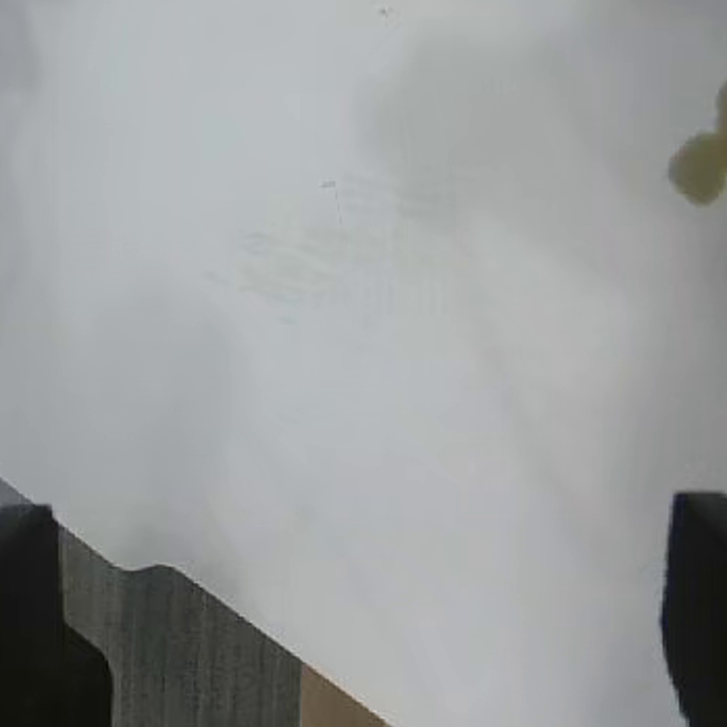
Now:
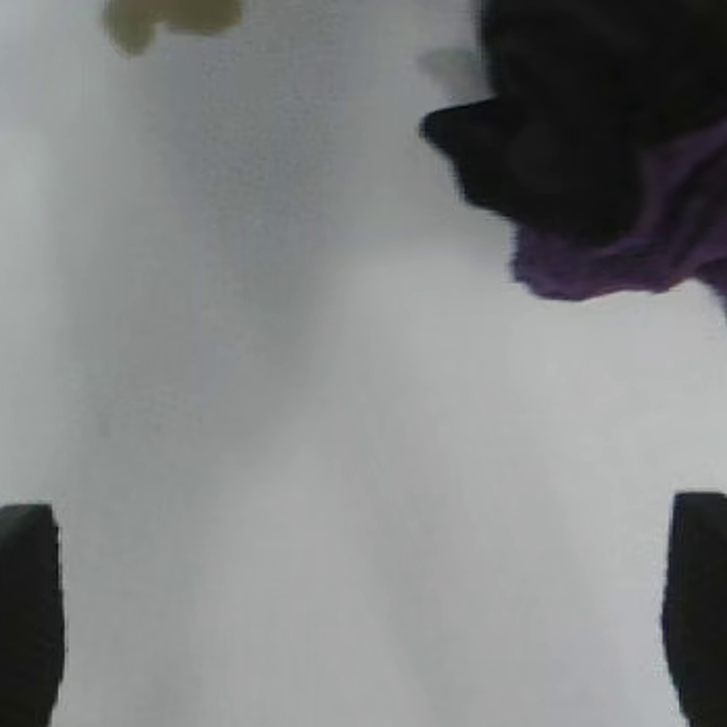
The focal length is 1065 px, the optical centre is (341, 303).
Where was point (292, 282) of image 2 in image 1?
out of view
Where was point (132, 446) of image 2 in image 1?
hidden
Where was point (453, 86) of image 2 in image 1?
out of view
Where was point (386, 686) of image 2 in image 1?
out of view
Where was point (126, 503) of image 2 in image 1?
hidden
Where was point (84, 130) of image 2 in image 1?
[651, 277]
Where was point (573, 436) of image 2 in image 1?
out of view
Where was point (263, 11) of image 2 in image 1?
out of view
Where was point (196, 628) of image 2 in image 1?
out of view
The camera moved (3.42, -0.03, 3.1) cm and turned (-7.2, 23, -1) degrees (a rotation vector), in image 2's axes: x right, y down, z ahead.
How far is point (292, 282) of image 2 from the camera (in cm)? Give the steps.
In image 1: out of view, so can't triangulate
Depth by eye ~ 29.2 cm
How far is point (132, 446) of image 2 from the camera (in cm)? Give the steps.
In image 1: hidden, so can't triangulate
Depth by eye ~ 32.0 cm
